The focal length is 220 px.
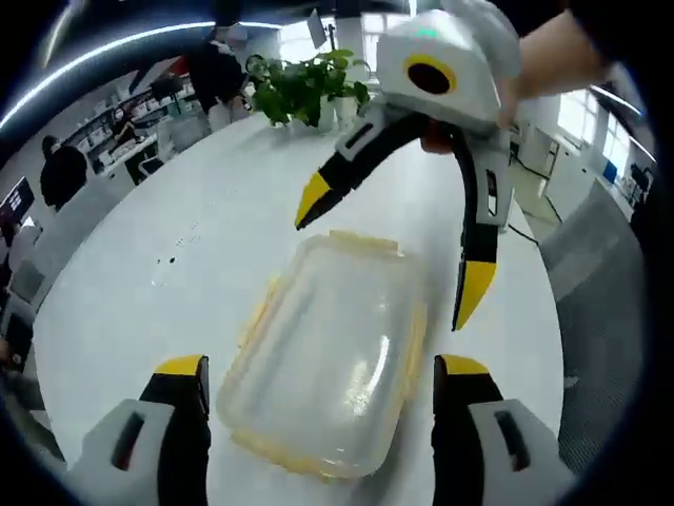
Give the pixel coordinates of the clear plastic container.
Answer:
(326,359)

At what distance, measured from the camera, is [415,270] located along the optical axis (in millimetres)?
252

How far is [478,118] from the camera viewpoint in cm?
9.1

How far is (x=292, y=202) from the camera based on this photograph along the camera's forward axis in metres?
0.362

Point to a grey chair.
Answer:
[606,316]

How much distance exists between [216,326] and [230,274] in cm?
7.3

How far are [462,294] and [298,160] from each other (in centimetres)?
46.4

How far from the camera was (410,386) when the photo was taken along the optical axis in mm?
164

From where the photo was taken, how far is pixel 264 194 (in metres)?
0.389

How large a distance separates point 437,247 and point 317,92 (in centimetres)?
52.5

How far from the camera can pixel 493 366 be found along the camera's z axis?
16.0 centimetres

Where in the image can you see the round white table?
(137, 274)

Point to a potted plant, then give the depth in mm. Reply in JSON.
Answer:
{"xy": [300, 91], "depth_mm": 481}

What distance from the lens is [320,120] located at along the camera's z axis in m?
0.602

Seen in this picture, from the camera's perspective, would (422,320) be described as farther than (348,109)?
No

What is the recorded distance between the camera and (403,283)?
0.241m

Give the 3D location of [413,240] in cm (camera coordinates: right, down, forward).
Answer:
(10.8, -1.9, 28.6)

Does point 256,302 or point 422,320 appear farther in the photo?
point 256,302

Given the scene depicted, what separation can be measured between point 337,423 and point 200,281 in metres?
0.235

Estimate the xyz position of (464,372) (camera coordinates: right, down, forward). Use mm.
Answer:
(60, 54, 78)

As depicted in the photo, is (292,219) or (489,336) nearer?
(489,336)
